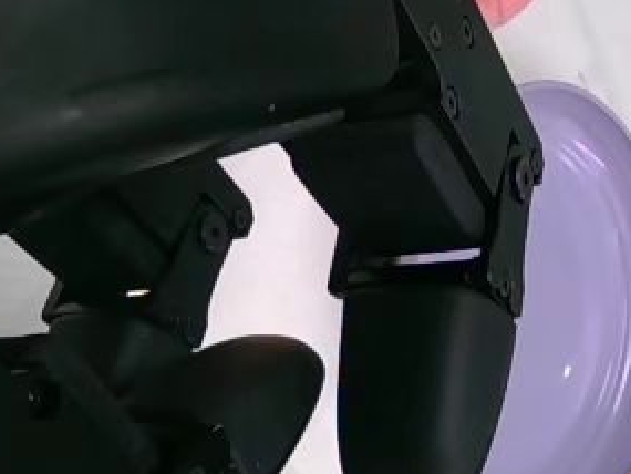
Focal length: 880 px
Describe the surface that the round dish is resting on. A plain white surface.
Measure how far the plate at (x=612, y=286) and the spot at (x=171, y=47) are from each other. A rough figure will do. 40 centimetres
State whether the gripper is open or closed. The gripper looks open, with its fingertips apart.
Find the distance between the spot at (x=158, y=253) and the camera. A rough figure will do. 13 centimetres
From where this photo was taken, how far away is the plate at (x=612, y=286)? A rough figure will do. 43 centimetres
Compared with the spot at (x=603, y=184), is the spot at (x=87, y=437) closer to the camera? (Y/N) Y
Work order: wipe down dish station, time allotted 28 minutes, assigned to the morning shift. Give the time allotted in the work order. 28 minutes
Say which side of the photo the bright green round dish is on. The dish on the right is light purple, not green.
